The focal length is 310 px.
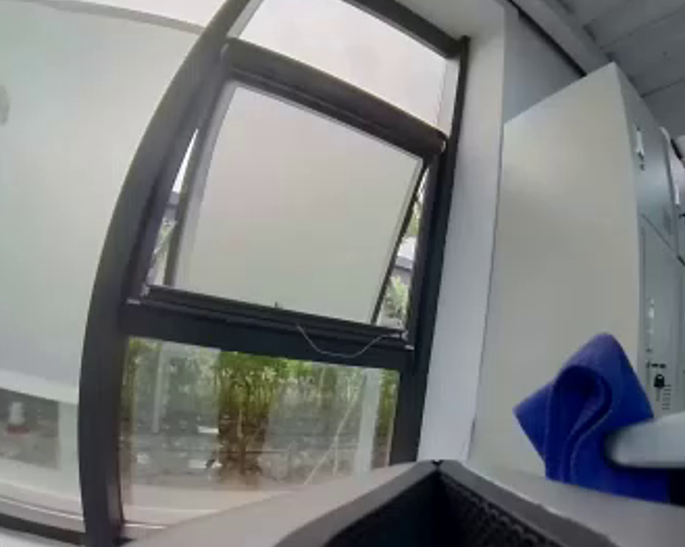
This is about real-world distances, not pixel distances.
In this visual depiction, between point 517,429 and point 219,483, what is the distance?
109.5 centimetres

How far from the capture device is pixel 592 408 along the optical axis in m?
0.12

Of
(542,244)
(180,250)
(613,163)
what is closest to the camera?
(613,163)

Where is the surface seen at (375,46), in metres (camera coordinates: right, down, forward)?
(0.090, -1.021, 1.293)

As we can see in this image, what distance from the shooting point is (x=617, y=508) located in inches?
1.70

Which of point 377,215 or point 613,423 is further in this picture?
point 377,215

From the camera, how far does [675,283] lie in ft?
1.54

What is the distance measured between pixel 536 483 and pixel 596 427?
0.324 feet

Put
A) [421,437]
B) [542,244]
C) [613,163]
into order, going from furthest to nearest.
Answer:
[421,437]
[542,244]
[613,163]

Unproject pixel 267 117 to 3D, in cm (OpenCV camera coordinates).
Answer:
(-27.8, -54.1, 109.9)

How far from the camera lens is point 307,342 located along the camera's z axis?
91.4 cm

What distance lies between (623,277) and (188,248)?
1238mm

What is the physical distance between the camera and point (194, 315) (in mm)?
820

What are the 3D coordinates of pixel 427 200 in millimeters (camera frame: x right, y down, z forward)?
(300, -273, 1118)

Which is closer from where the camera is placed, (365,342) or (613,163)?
(613,163)

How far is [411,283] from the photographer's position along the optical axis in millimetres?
1061

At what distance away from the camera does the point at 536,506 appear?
0.180ft

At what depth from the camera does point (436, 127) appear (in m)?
1.19

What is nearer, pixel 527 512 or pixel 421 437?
pixel 527 512

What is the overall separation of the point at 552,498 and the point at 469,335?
0.83 meters

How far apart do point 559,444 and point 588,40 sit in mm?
2134

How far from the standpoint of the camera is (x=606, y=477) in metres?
0.11

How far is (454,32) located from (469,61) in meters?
0.21
